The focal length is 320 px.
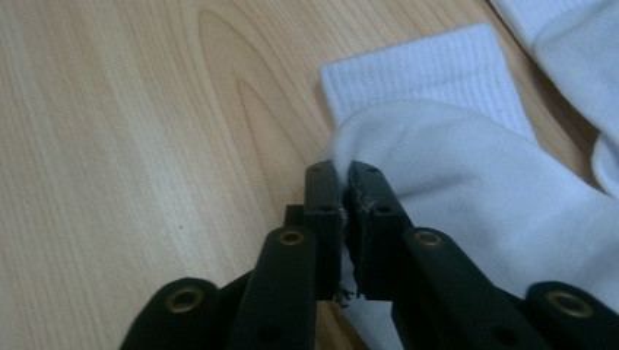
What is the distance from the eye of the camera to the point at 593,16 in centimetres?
13.2

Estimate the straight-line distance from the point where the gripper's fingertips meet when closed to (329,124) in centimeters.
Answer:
2.7

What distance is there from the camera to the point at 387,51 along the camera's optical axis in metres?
0.112

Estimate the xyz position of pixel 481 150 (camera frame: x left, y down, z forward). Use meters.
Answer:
(-0.056, -0.008, 0.102)

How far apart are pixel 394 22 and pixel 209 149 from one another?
96mm

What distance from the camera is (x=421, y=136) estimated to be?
104 millimetres

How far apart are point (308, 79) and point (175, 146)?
2.30 inches

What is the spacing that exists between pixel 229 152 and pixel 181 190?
0.022 m

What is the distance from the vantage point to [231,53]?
0.132 meters

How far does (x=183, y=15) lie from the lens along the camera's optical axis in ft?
0.447

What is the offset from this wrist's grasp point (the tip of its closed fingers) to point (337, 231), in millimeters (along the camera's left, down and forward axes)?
(2, 5, -35)

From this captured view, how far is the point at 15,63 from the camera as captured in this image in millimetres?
128

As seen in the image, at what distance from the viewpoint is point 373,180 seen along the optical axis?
9.0 cm

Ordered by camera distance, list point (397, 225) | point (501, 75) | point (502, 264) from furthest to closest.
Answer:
point (501, 75), point (502, 264), point (397, 225)

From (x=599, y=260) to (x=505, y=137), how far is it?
0.045m

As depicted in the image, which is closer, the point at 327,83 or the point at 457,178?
the point at 457,178

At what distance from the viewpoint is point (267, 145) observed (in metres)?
0.121

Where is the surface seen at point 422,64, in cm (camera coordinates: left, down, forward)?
(-4.1, -4.0, 11.3)

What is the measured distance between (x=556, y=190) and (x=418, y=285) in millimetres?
70

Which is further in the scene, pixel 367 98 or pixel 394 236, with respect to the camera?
pixel 367 98

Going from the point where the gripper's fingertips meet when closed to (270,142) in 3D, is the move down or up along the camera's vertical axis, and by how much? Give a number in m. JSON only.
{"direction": "up", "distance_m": 0.021}

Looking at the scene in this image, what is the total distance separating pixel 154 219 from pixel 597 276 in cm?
14.3

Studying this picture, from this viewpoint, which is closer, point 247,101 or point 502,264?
point 502,264

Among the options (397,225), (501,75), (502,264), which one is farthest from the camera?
(501,75)

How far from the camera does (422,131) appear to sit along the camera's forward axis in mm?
104

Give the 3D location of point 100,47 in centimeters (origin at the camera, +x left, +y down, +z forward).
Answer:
(8.7, -5.4, 13.1)

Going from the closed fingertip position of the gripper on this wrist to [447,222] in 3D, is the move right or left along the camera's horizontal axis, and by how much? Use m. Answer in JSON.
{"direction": "right", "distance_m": 0.035}
